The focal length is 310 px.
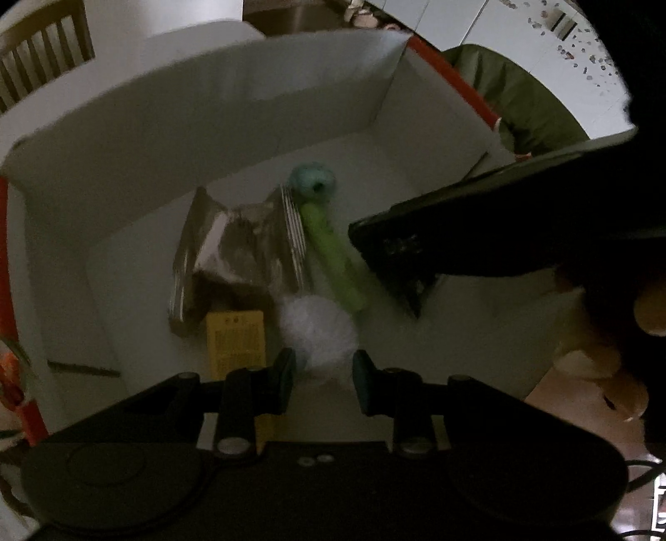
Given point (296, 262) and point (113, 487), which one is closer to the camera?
point (113, 487)

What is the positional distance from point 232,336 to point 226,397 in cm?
7.5

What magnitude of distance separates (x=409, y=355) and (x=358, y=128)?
0.176 meters

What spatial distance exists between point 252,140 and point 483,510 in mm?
212

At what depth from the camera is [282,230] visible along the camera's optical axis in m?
0.180

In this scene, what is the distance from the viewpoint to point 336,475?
5.1cm

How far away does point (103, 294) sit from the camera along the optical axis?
0.161 meters

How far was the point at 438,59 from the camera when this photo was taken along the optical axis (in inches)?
5.76

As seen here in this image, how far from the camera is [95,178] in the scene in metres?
0.126

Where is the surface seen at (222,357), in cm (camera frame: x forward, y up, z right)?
(14.8, -4.0, -5.7)

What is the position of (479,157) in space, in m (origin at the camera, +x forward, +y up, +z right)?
(0.170, 0.078, 0.093)

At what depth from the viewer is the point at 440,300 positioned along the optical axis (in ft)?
0.693

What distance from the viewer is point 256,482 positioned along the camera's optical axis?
0.155ft

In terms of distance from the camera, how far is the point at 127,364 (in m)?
0.154

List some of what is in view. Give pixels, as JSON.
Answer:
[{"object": "white pompom", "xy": [319, 333]}]

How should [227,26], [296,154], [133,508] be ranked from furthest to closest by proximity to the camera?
1. [227,26]
2. [296,154]
3. [133,508]

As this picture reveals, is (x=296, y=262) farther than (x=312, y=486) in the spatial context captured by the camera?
Yes

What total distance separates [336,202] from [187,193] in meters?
0.104
